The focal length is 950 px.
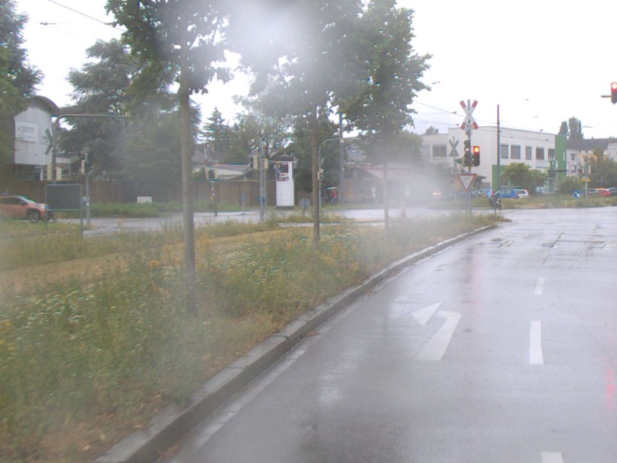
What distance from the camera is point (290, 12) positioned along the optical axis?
1691 cm

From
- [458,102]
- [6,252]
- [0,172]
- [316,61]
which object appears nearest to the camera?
[316,61]

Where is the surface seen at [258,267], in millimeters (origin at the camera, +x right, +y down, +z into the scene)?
(-638, 446, 12518)

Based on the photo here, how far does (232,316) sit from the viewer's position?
30.6 ft

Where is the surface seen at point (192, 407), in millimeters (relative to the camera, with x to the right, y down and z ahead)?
(-759, 1107, 6452)

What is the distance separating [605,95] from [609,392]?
115ft

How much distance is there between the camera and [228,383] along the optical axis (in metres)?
7.05

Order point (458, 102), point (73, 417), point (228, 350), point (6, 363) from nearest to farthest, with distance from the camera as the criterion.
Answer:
point (73, 417) < point (6, 363) < point (228, 350) < point (458, 102)

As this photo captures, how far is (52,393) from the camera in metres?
5.90

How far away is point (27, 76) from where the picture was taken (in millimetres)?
79239

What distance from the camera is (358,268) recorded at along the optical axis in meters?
15.0

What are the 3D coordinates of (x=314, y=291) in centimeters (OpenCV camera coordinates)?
(8, 68, 1153)

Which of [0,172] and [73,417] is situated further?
[0,172]

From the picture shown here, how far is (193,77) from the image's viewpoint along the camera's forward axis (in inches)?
415

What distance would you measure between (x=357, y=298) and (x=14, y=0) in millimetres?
75074

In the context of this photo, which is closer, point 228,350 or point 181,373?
point 181,373

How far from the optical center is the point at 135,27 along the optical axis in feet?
33.7

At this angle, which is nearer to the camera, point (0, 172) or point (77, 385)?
point (77, 385)

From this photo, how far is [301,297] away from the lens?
1150 centimetres

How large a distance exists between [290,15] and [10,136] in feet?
195

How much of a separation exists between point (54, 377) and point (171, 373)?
29.3 inches

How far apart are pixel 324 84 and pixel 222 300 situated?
25.7 ft

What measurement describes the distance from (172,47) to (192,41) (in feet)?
0.86
